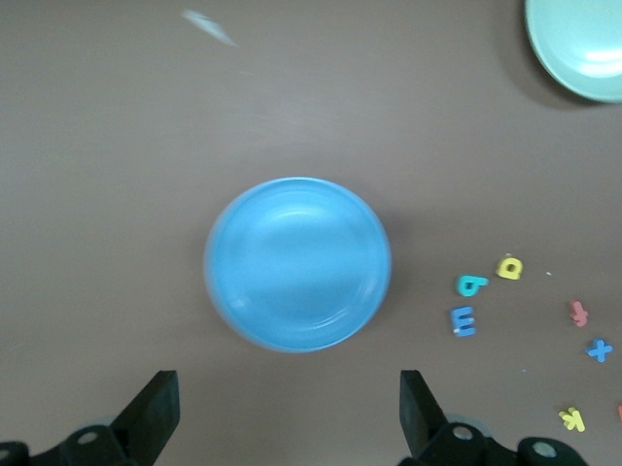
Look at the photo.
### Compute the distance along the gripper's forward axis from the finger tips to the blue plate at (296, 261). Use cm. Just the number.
26.4

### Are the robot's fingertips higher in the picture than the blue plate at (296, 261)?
no

